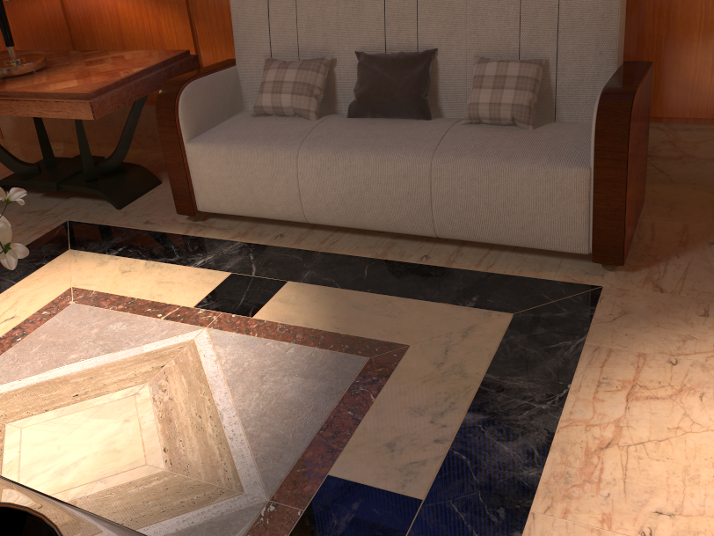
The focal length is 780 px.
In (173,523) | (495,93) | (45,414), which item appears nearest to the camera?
(173,523)

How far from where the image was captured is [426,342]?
7.66ft

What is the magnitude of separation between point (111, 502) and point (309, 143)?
1.47 m

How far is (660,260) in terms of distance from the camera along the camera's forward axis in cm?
261

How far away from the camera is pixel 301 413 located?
2112 millimetres

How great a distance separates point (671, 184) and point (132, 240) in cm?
219

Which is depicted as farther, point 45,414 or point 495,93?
point 495,93

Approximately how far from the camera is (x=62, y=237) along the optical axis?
3292mm

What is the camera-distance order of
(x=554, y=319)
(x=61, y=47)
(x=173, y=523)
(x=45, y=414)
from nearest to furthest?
(x=173, y=523) → (x=45, y=414) → (x=554, y=319) → (x=61, y=47)

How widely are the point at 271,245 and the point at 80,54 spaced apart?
1.55 m

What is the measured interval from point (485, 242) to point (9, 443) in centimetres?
161

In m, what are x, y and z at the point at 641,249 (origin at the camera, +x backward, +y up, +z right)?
(-2.68, 0.06, 0.97)

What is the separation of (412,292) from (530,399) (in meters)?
0.65

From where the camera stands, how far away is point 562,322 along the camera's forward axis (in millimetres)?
2354

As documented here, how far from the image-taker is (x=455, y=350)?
2.29 m

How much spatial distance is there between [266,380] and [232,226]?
1.10 meters

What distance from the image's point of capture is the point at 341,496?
1.84m

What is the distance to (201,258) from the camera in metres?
2.98

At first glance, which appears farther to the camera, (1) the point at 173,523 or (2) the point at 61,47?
(2) the point at 61,47

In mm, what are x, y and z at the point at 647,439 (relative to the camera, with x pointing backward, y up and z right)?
(-1896, -404, 688)

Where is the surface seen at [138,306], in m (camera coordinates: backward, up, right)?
(-2.70, -0.13, -0.76)

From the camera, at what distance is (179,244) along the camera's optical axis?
311 cm

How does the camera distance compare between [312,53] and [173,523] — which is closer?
[173,523]
